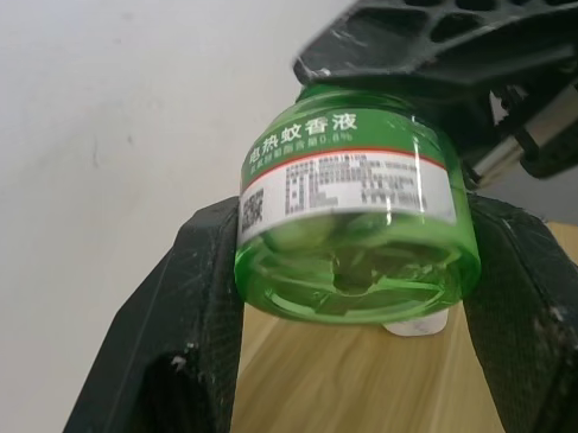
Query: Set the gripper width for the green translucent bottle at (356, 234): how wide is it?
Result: I'd put it at 37 millimetres.
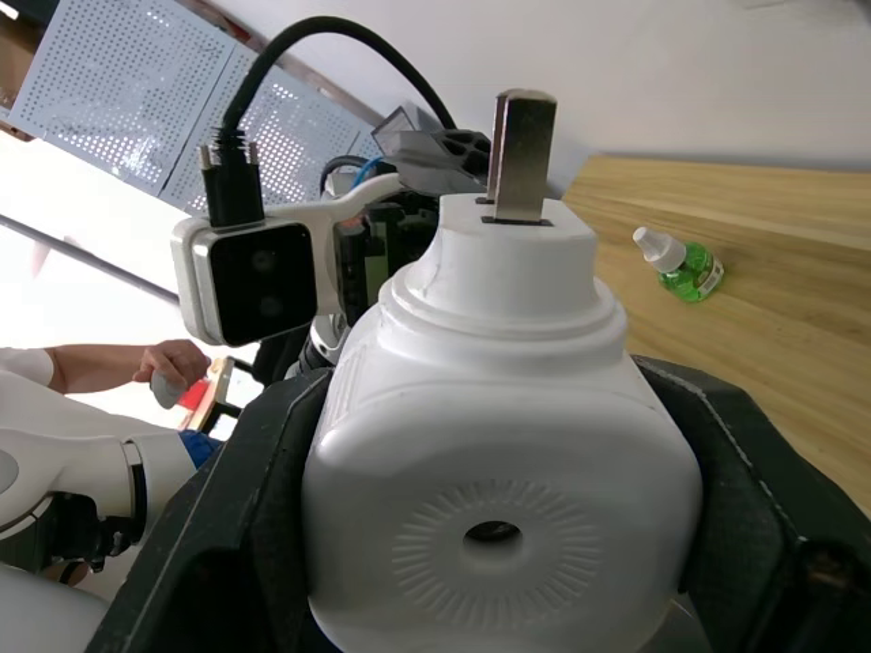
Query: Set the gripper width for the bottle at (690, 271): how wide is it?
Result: I'd put it at 38 millimetres.
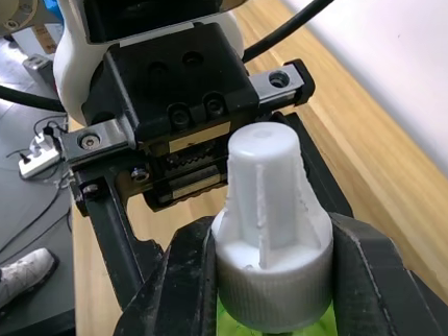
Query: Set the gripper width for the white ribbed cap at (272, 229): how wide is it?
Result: I'd put it at 25 millimetres.
